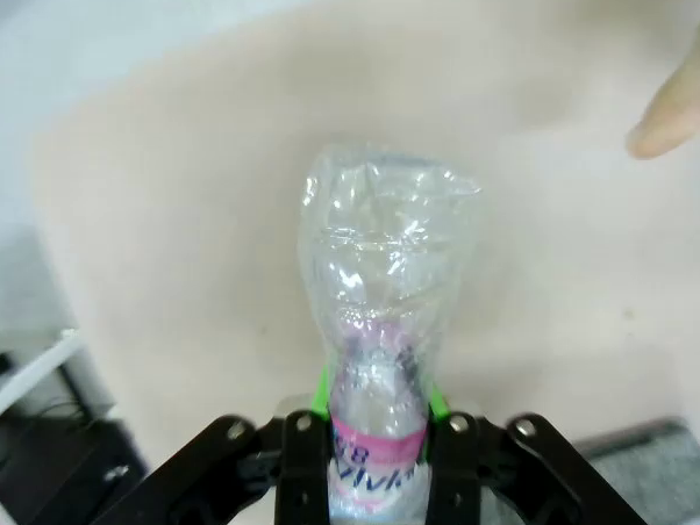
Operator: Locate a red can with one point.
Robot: No red can in this image
Operator: Find a bottle and give the pixel.
Robot: column 384, row 275
